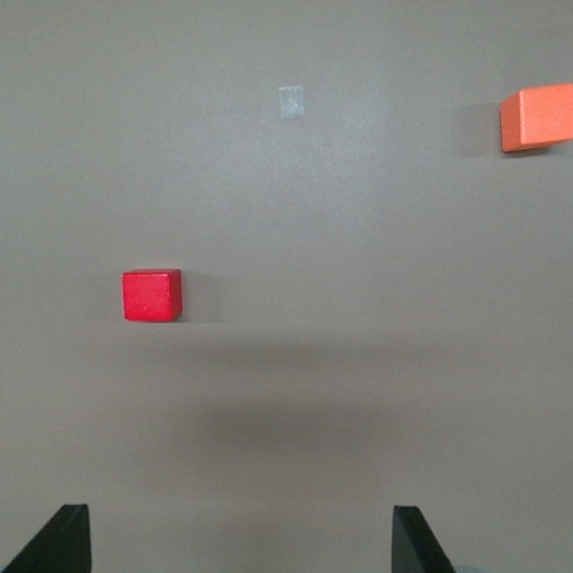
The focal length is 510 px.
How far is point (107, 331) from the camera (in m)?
0.570
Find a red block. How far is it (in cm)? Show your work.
Position in the image: (152, 290)
Opposite edges: (123, 295), (181, 295)
Size in pixels = 181 - 123 = 58 px
True size ≈ 5.8 cm
Distance from the camera = focal length · true size / size in pixels = 510 · 5.8 / 58 = 51.0 cm
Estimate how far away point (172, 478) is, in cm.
59.7
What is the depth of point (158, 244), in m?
0.550
